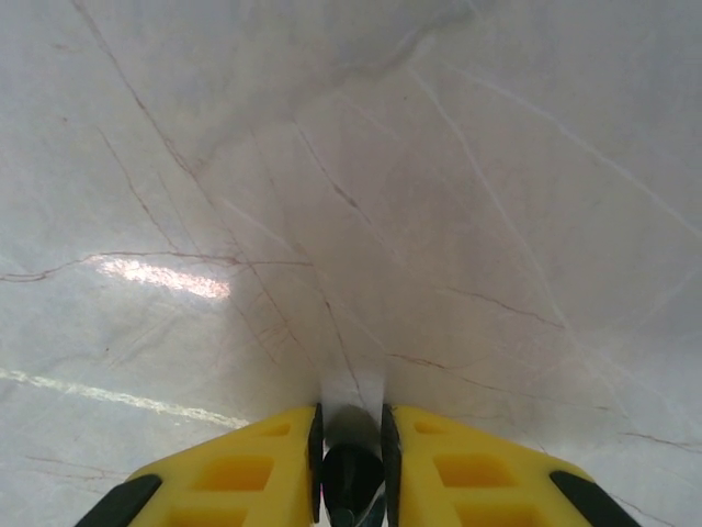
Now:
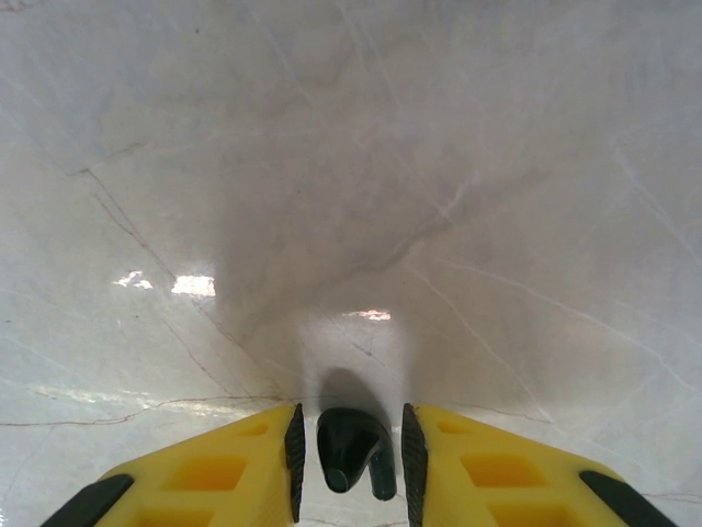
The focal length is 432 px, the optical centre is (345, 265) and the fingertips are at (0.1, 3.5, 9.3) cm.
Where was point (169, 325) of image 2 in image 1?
[105, 136]
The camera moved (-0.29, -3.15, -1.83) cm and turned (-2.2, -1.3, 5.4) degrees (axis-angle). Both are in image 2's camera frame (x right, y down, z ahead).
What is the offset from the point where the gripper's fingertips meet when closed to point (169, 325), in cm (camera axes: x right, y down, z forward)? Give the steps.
Match in image 1: (105, 136)
Lens distortion: small
Corrected for the turn = (105, 136) rotated by (2.2, 1.3, -5.4) degrees = (103, 142)
Shift in y = 142 - 325 = -183 px
Pixels from centre = 142 - 265 = -123 px
Depth = (focal length * move down - pixels from centre * move ahead) / shift = (432 * (-3.15) - (-123) * (-1.83)) / (-183) = (-1360.8 - 225.09) / (-183) = -1585.89 / (-183) = 8.7 cm
Right of the camera = (x - centre x) * depth / focal length = (169 - 345) * 8.7 / 432 = -3.5 cm
Down from the camera = (y - centre y) * depth / focal length = (325 - 265) * 8.7 / 432 = 1.2 cm
From the fingertips = (right, down, depth) - fingertips = (-3.5, 1.2, 8.7) - (0.1, 3.5, 9.3) = (-3.6, -2.3, -0.6) cm
If I closed now, would that point be between the fingertips? no
